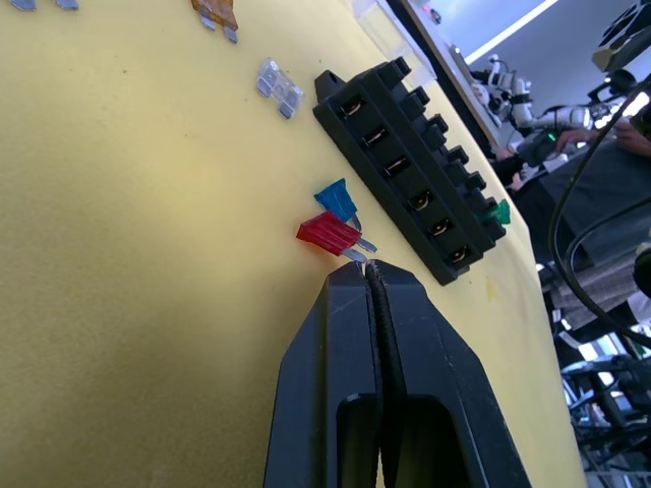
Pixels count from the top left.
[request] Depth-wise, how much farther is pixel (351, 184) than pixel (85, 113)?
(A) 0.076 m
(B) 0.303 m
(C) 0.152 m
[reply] (A) 0.076 m
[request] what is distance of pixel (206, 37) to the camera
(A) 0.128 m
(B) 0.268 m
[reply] (A) 0.128 m
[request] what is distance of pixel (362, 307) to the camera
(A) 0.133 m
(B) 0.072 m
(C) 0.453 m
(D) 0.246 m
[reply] (B) 0.072 m
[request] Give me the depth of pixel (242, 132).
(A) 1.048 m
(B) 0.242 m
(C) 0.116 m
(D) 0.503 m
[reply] (C) 0.116 m
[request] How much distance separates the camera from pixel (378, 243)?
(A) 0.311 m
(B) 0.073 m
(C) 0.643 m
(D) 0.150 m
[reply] (D) 0.150 m
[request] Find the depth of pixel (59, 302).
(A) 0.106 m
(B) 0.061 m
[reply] (B) 0.061 m
